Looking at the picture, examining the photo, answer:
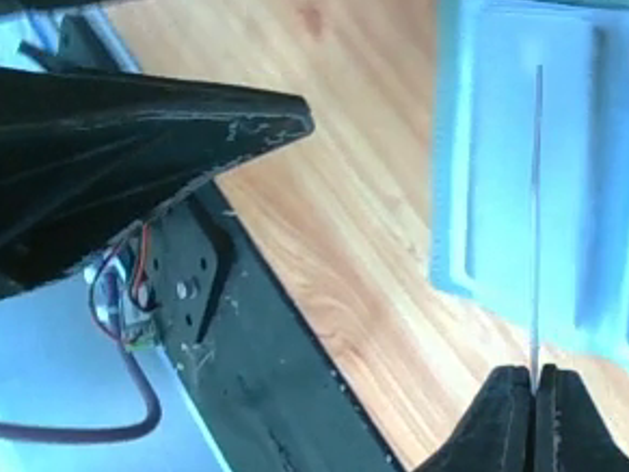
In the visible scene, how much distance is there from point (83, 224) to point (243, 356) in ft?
0.75

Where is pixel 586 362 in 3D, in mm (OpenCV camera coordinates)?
(83, 39, 272)

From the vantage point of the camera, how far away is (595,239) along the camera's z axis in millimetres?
250

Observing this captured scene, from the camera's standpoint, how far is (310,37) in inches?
14.76

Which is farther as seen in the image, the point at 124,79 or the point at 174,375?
the point at 174,375

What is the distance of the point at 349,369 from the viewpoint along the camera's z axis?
0.39 m

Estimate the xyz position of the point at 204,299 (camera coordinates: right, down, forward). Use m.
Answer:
(-0.050, 0.031, 0.473)

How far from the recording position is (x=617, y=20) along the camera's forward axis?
0.23 meters

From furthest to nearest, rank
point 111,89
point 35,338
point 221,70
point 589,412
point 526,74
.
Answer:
point 35,338, point 221,70, point 526,74, point 111,89, point 589,412

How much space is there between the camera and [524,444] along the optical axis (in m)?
0.10

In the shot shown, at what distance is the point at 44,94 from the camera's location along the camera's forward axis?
20.9cm

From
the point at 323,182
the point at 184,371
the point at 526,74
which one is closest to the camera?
the point at 526,74

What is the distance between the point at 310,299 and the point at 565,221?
0.17 metres

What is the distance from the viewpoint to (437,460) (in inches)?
3.96

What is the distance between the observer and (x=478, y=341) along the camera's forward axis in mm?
315

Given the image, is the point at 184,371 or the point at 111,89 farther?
the point at 184,371

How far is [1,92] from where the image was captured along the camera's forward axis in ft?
0.67

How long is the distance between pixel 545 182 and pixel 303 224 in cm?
15.7

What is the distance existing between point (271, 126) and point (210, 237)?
225 mm

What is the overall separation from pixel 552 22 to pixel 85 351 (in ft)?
1.59

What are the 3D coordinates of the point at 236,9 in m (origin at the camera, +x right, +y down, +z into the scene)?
(-0.030, -0.097, 0.420)

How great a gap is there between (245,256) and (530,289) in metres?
0.20

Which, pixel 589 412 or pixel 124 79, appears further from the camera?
pixel 124 79
